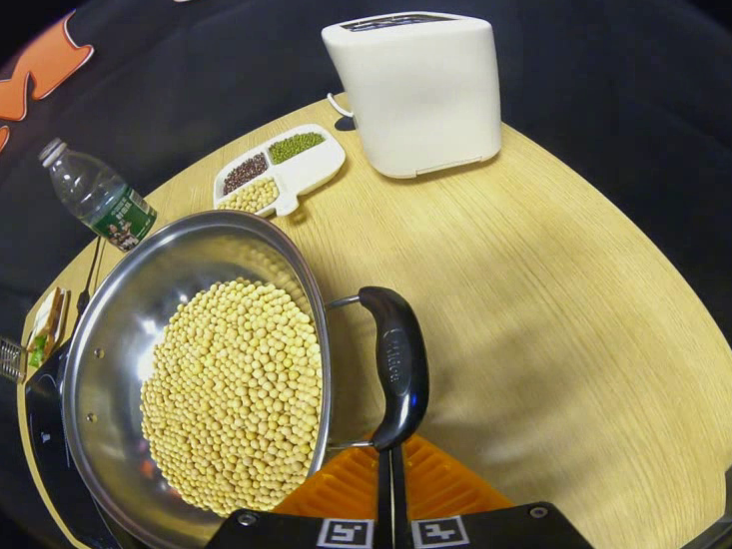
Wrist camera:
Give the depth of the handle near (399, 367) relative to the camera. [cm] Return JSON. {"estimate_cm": 11.2}
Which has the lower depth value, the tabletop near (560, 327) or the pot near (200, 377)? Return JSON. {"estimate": "tabletop"}
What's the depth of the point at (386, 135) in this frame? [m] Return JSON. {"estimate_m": 0.225}
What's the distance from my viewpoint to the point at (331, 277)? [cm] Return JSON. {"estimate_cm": 23.6}
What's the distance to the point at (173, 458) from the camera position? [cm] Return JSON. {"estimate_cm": 17.3}
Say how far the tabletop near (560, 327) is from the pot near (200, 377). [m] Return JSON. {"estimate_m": 0.253}
